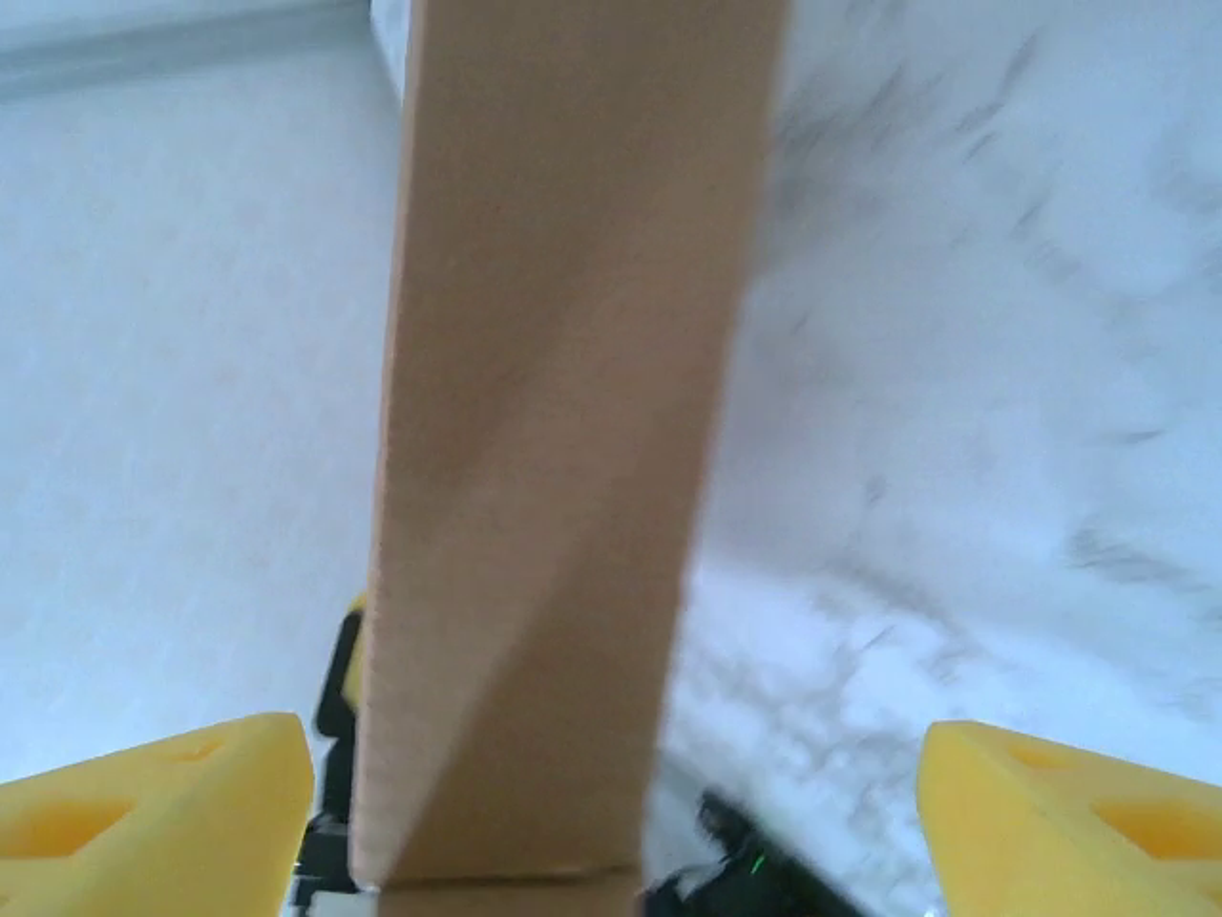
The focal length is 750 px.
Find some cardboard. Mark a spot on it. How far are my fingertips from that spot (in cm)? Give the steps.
Where the fingertips would meet: at (615, 754), depth ≈ 9.3 cm
Cardboard: at (583, 148), depth ≈ 10.1 cm
Forward = object depth − fingertip depth = 10.1 − 9.3 = 0.8 cm
Right of the fingertips ≈ -0.4 cm
Down from the fingertips ≈ -7.9 cm
Distance = √(forward² + right² + down²) = √(0.8² + (-0.4)² + (-7.9)²) = 8.0 cm
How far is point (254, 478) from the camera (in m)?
0.676
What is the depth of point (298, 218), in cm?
69.3
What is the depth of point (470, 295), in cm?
10.4
